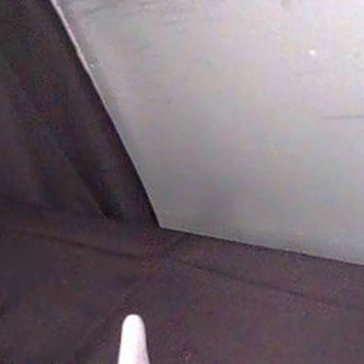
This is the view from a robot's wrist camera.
Is distance camera to pixel (6,100) smaller than 55 centimetres? Return a boolean. Answer: False
farther from camera: pixel (127,284) or pixel (2,279)? Answer: Pixel (2,279).
Please tell me the depth of pixel (23,346) as seen from the camera. Round it. Spell it out. Answer: Forty-nine centimetres.
Determine the distance from pixel (2,279) to pixel (23,346). Round it. Spell it out. Answer: Twelve centimetres.
distance from camera to pixel (166,105)? Round it. Spell it out. Answer: Ninety centimetres.
Pixel (166,105) is how far from pixel (127,284)? Round it. Spell it out. Answer: Forty-four centimetres.
